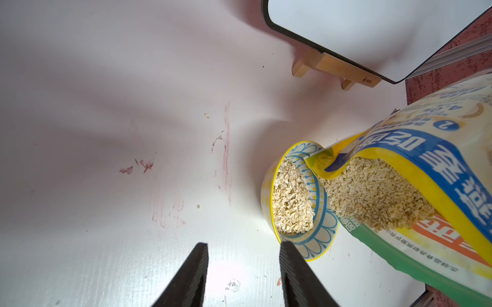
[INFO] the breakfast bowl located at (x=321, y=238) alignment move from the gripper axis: 8.8 centimetres right / 8.3 centimetres down.
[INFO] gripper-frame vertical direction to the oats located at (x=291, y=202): Down.
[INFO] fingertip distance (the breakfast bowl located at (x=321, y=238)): 14.1 centimetres.
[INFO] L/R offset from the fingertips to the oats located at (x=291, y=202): 5.7 centimetres right.
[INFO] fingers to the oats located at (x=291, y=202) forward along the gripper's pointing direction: 9.8 centimetres.
